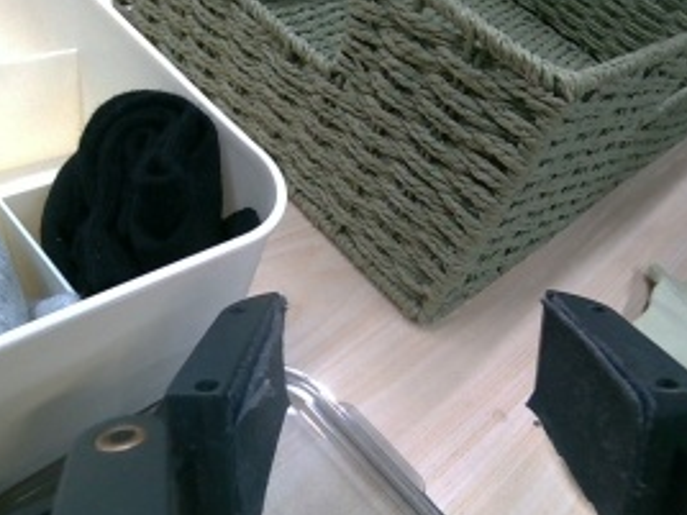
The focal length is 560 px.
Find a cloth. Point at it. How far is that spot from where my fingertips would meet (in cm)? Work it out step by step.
Where the fingertips would meet: pixel (407, 336), depth ≈ 11.4 cm
Cloth: pixel (134, 203), depth ≈ 14.4 cm
Forward = object depth - fingertip depth = 14.4 - 11.4 = 3.0 cm
Right of the fingertips ≈ -6.8 cm
Down from the fingertips ≈ -3.2 cm
Total distance = √(forward² + right² + down²) = √(3.0² + (-6.8)² + (-3.2)²) = 8.1 cm
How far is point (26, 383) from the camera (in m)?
0.120
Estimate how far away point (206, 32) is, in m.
0.263
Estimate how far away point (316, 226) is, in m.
0.263
